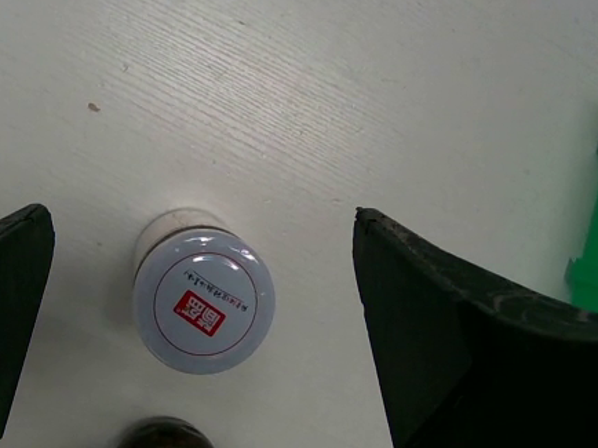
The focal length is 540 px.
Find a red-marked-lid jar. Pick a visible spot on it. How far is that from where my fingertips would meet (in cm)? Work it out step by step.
Where the fingertips would meet: pixel (200, 219), depth ≈ 14.9 cm
Red-marked-lid jar: pixel (204, 308), depth ≈ 22.9 cm
Forward = object depth − fingertip depth = 22.9 − 14.9 = 8.0 cm
Right of the fingertips ≈ -0.1 cm
Down from the fingertips ≈ 4.7 cm
Straight-line distance = √(forward² + right² + down²) = √(8.0² + (-0.1)² + 4.7²) = 9.3 cm
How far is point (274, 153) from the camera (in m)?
0.331
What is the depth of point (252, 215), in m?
0.330
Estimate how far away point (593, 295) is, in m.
0.346
